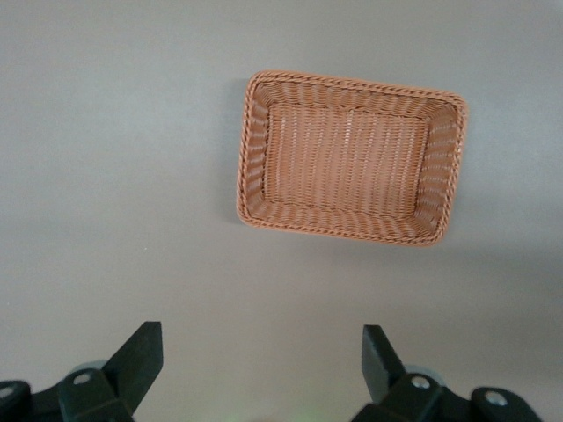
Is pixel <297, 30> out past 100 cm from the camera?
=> no
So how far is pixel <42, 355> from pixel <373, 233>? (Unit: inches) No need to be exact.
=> 27 in
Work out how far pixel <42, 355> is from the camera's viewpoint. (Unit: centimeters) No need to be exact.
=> 68 cm
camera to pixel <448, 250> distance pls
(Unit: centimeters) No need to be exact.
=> 63 cm
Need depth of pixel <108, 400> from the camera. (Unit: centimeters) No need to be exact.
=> 10 cm
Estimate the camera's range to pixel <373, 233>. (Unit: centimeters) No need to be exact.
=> 57 cm
